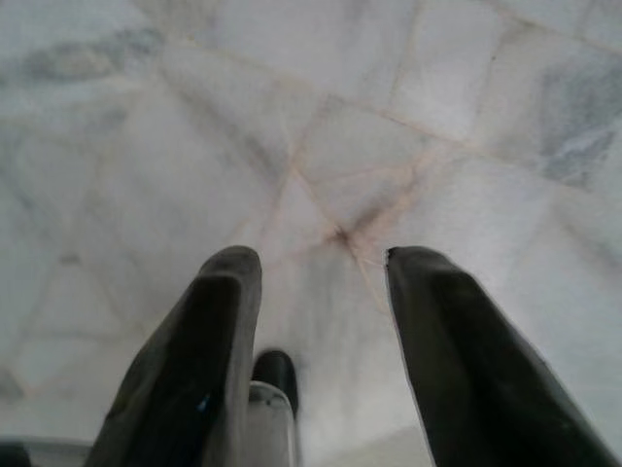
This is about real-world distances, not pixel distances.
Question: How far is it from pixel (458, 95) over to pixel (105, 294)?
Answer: 68.6 centimeters.

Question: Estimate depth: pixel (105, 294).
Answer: 65.7 centimeters.

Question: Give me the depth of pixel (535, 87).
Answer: 66.6 centimeters.

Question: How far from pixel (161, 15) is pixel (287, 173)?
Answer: 37.7 centimeters.

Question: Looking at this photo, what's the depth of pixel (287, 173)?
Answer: 66.3 centimeters.

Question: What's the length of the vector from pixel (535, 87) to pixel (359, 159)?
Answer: 32.8 centimeters.

